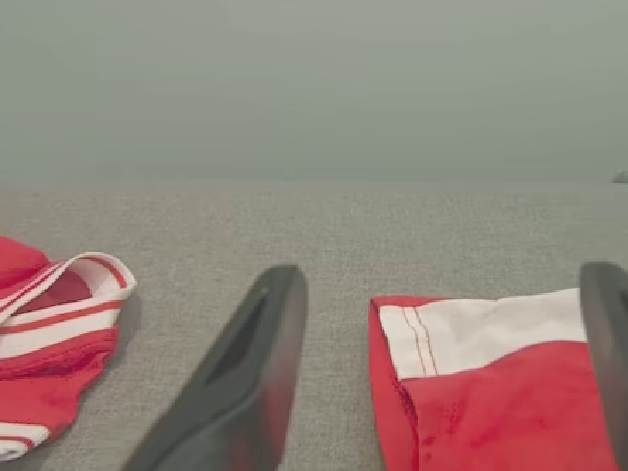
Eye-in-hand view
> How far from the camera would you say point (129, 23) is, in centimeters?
72
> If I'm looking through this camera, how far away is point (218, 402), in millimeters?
84
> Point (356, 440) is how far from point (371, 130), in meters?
0.52
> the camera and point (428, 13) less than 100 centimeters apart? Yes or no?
Yes
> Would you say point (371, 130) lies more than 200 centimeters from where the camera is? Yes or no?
No
